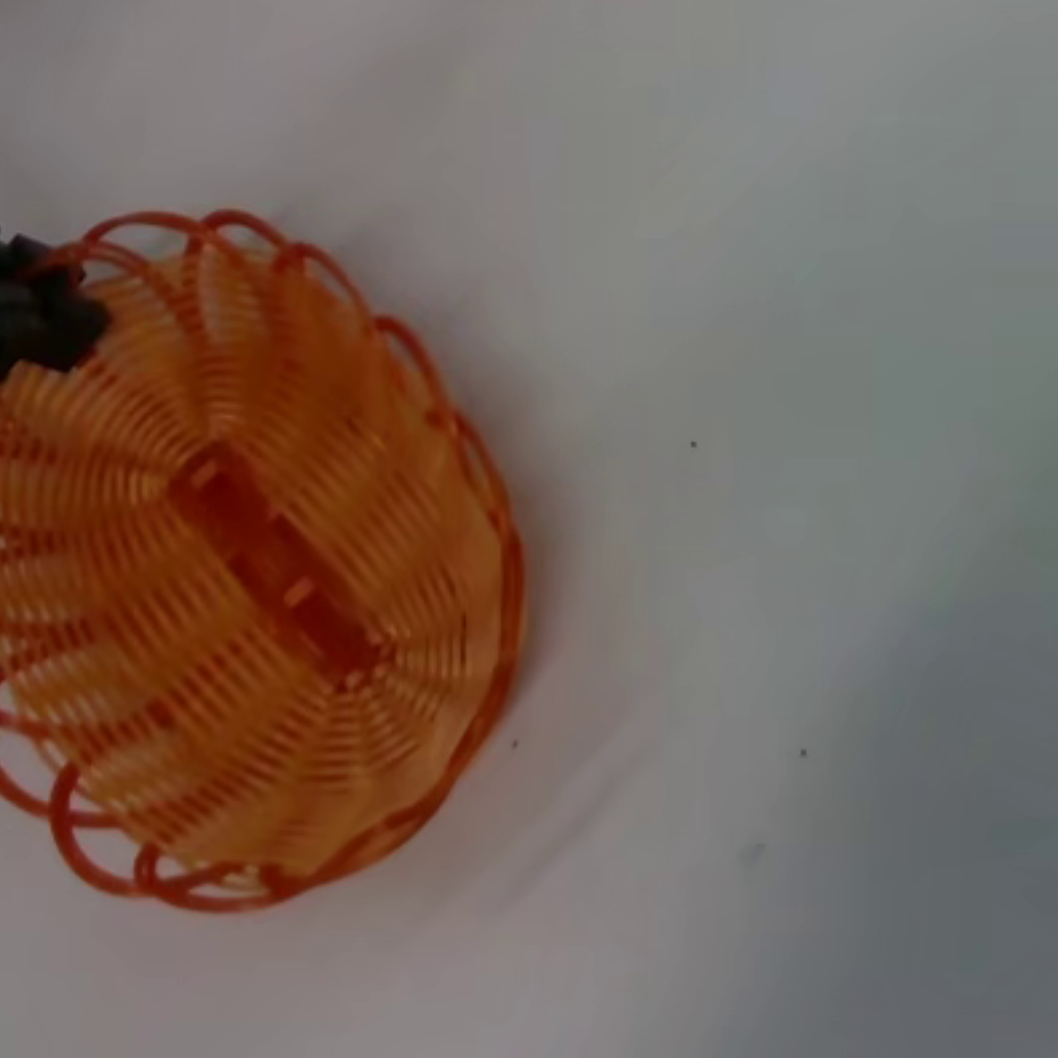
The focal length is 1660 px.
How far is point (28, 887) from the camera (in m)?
0.395
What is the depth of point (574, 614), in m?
0.408
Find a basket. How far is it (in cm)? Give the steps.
Pixel: (298, 644)
Edges: (243, 215), (243, 909)
Span in the image = 909 − 215 = 694 px
Actual span ≈ 17.3 cm
Depth = focal length × actual span / span in the image = 1660 × 17.3 / 694 = 41.4 cm
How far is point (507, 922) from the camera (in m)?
0.388
